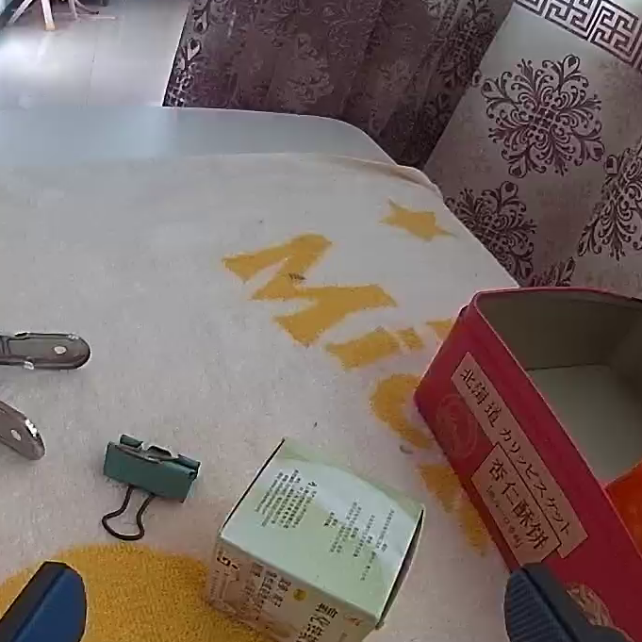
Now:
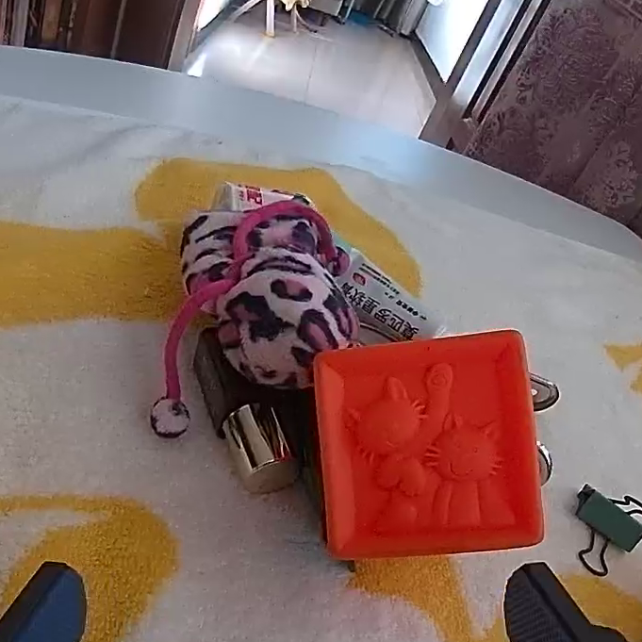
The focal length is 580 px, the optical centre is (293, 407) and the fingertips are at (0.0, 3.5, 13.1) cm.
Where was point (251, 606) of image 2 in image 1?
out of view
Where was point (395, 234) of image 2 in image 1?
out of view
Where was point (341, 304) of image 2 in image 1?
out of view
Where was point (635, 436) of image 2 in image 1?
[240, 355]
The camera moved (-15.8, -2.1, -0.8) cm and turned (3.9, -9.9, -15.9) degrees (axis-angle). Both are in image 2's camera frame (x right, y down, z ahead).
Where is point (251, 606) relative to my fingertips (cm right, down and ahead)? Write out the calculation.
Match in image 1: out of view, so can't triangulate
Depth by eye ≈ 15.7 cm
Right of the camera ≈ -1.2 cm
Down from the camera ≈ 5.6 cm
Offset = (right, down, depth) − fingertips = (-1.2, 5.6, 15.7) − (0.0, 3.5, 13.1) = (-1.2, 2.1, 2.6) cm
Would closing now pinch that exact spot? no
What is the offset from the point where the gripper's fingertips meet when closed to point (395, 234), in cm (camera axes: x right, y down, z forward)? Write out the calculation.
Match in image 1: out of view, so can't triangulate
Depth by eye ≈ 32.6 cm
Right of the camera ≈ 6.0 cm
Down from the camera ≈ -10.1 cm
Offset = (right, down, depth) − fingertips = (6.0, -10.1, 32.6) − (0.0, 3.5, 13.1) = (6.0, -13.6, 19.5) cm
Would closing now pinch that exact spot? no
